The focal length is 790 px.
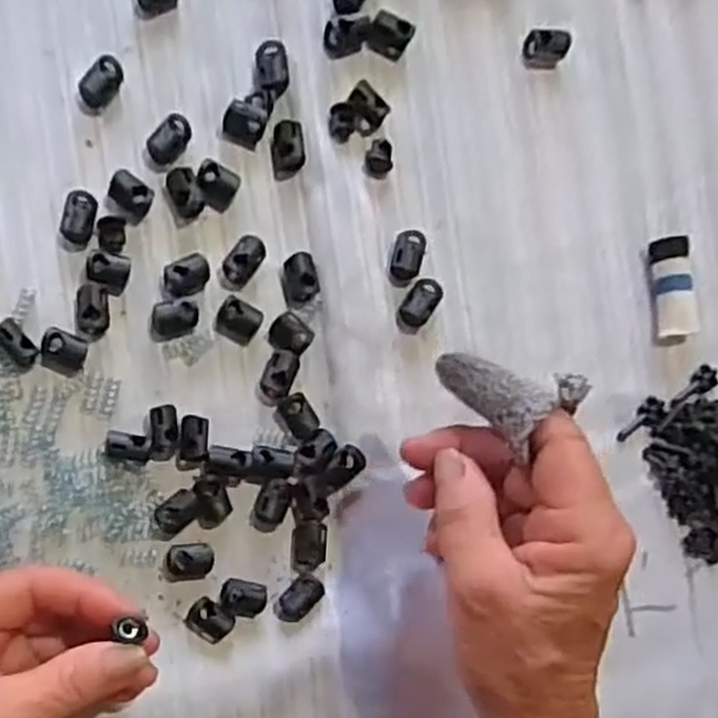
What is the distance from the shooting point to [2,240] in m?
0.346

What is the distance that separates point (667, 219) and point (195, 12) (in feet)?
0.824

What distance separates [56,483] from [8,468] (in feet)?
0.070

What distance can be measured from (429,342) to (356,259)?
0.167 ft

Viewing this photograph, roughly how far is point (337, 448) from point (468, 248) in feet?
0.391

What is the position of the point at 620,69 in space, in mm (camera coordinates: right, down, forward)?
(121, -133, 482)

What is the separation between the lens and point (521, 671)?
0.899ft

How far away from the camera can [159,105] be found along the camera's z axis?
389mm

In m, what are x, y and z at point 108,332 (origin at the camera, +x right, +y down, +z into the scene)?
(-0.113, -0.011, 0.352)

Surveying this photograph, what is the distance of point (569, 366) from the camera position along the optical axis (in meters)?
0.425

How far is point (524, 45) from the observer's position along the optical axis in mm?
460

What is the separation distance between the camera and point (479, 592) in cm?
27.9

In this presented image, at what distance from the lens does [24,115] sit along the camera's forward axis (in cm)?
36.6

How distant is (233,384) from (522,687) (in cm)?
18.0

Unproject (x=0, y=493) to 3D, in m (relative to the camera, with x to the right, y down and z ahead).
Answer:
(-0.153, 0.056, 0.315)

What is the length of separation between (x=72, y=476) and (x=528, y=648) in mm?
197

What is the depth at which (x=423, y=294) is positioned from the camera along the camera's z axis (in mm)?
398

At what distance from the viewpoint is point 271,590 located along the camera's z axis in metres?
0.347
